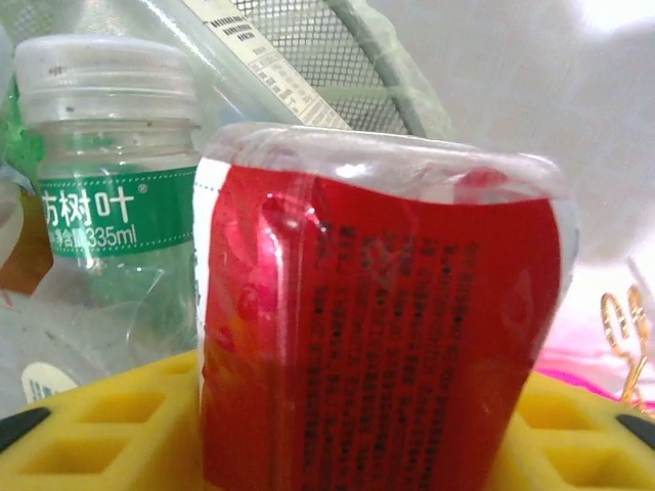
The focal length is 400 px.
> To point my fingers straight at the white cap at <74, 77>, up or down in my image? Answer in a sentence.
The gripper should go up.
> What planar move lines the claw up with the white barcode label at <219, 14>, no forward motion? Answer in a sentence.
Move the gripper 3.6 cm to the left and 7.4 cm up.
> How far forward along the tool axis does the white cap at <74, 77> sit relative to the gripper's fingertips? Tell me briefly.
Still 2.3 cm.
> In gripper-forward terms, how far away is the white barcode label at <219, 14> from the tips? Tell me briefly.
Roughly 7.8 cm ahead of the tips.
> What lateral offset do the fingertips have to make up to be aligned with the white cap at <74, 77>? Tell me briefly.
Probably 5.6 cm to the left.
